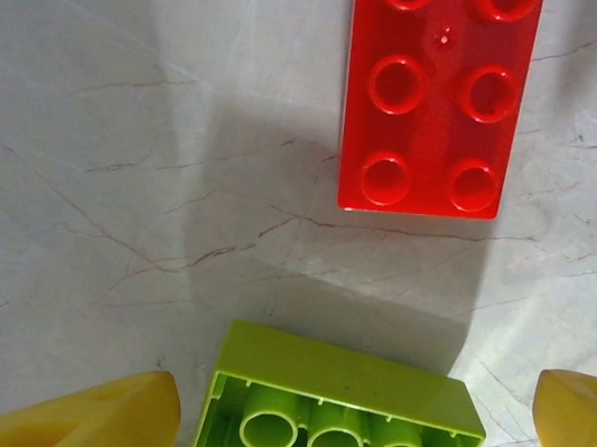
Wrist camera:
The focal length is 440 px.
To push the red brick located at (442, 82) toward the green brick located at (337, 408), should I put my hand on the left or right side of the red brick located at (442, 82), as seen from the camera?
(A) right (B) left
A
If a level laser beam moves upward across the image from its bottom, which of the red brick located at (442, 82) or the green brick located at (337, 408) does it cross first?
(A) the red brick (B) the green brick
B
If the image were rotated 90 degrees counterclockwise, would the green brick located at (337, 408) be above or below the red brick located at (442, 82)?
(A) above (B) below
B
